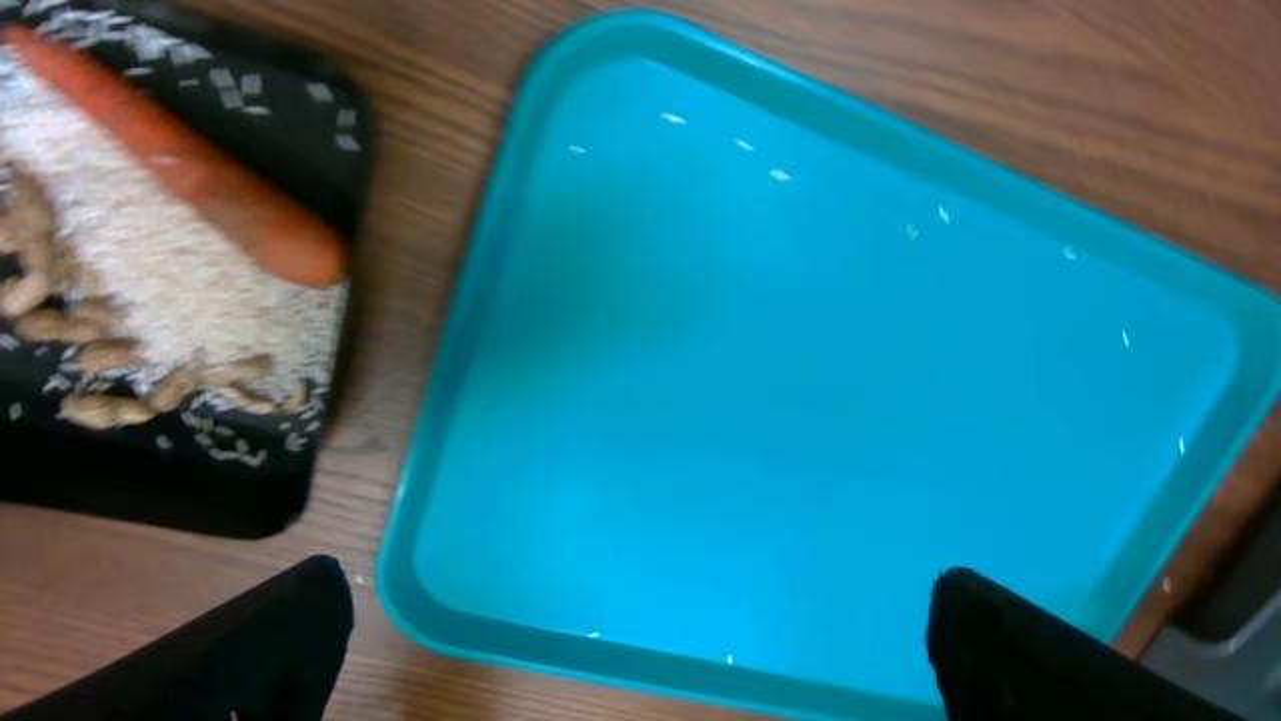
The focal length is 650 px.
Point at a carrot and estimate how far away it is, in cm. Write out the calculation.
Position in the image: (287, 239)
Edges: (157, 176), (190, 129)
Apparent size = √((190 − 157)² + (176 − 129)²) = 57 px
Physical size ≈ 2.0 cm
Distance from the camera = focal length × physical size ÷ apparent size = 650 × 2.0 ÷ 57 = 22.8 cm
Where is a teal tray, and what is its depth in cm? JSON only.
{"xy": [829, 371], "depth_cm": 31.4}
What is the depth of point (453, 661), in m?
0.337
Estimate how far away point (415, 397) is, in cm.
28.9
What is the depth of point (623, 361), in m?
0.297
